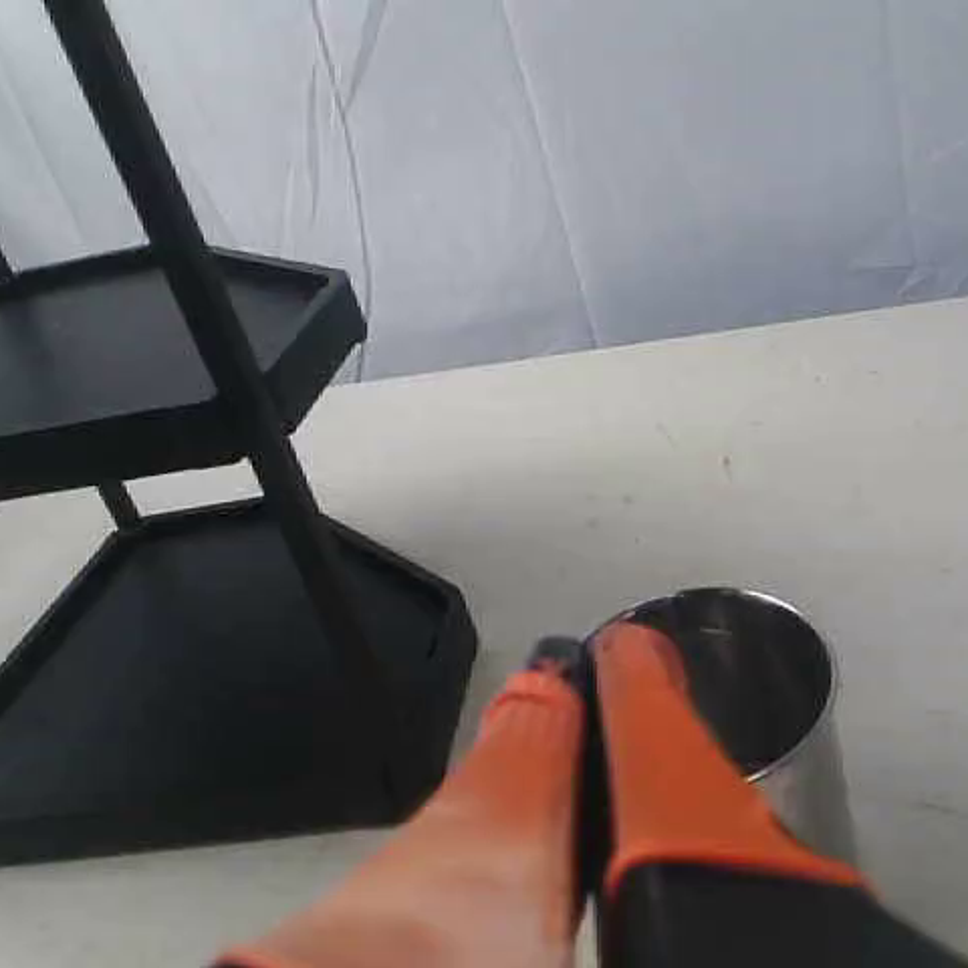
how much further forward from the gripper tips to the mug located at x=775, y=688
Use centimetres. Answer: 16.5 cm.
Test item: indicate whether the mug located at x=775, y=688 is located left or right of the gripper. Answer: Right.
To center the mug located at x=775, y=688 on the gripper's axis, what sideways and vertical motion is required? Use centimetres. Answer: 5.7 cm right and 10.9 cm down.
